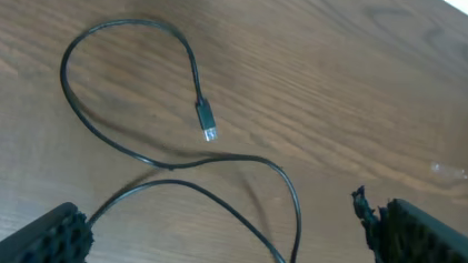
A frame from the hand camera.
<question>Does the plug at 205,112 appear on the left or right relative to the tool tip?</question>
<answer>left</answer>
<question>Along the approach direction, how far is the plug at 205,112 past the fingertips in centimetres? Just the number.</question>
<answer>27.6</answer>
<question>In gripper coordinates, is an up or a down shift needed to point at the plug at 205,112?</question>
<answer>down</answer>
